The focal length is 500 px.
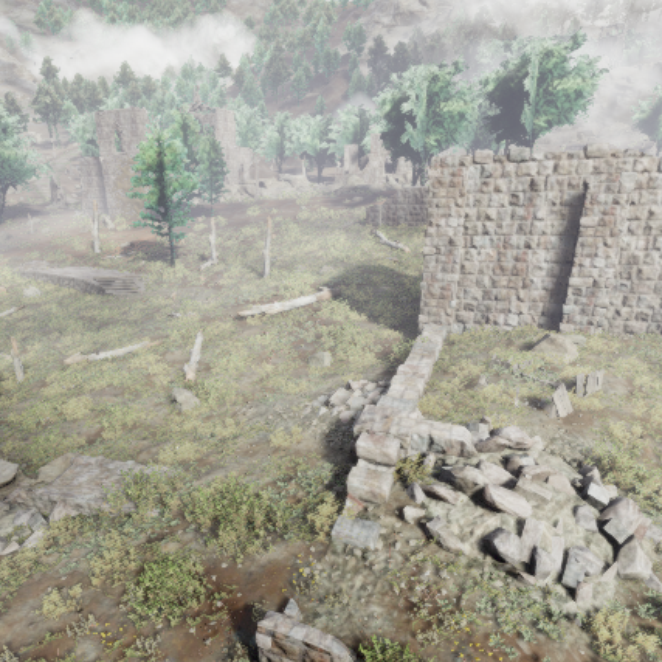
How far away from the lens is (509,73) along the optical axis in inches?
1818

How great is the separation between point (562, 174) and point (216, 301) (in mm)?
17764

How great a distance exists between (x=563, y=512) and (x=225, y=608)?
21.3 feet

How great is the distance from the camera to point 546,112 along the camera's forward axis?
4540 centimetres

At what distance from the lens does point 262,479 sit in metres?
11.4

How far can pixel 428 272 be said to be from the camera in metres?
19.8

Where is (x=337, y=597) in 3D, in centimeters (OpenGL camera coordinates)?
(11, -464, -813)

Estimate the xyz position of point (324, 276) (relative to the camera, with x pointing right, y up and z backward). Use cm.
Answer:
(-44, 286, -2811)

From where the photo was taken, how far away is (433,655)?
7.29 metres

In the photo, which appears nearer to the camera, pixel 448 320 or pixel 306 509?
pixel 306 509

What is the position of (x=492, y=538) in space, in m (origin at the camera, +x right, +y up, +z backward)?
(2.89, -3.76, -8.76)

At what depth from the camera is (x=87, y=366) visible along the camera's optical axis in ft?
65.0

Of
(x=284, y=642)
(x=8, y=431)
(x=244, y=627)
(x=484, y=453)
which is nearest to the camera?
(x=284, y=642)

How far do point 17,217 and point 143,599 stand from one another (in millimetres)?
73257

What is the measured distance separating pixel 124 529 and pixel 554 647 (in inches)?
327

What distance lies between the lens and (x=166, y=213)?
1473 inches

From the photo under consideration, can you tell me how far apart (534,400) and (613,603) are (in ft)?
20.6

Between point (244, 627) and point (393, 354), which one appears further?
point (393, 354)

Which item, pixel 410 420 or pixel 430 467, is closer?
pixel 430 467

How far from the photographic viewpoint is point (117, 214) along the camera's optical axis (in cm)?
6035

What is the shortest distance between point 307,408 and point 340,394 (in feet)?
3.53

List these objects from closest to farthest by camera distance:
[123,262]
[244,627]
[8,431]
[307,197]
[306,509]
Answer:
[244,627]
[306,509]
[8,431]
[123,262]
[307,197]

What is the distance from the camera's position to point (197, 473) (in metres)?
12.0
